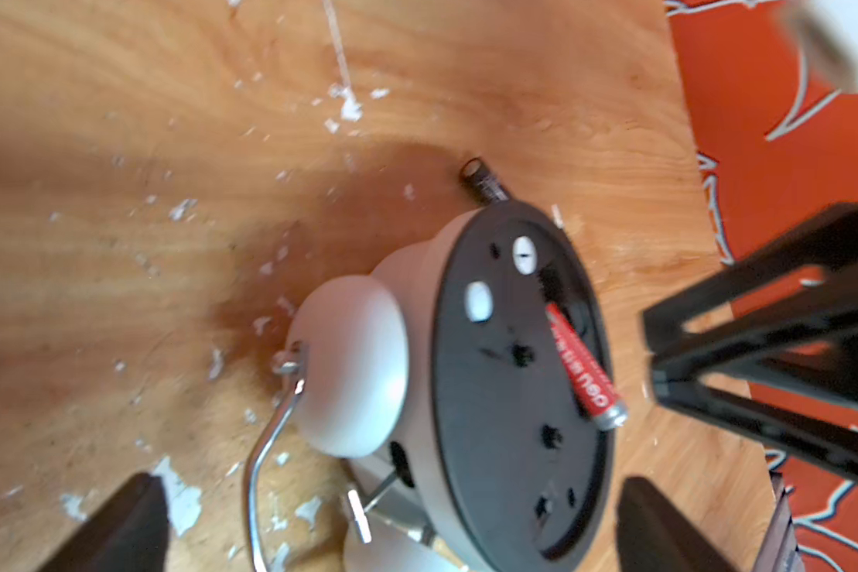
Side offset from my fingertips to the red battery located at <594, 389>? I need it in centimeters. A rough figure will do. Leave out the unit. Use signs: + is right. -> 7
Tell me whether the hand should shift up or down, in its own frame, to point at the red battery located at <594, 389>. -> down
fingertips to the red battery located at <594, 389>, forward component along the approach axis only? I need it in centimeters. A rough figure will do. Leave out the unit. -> 9
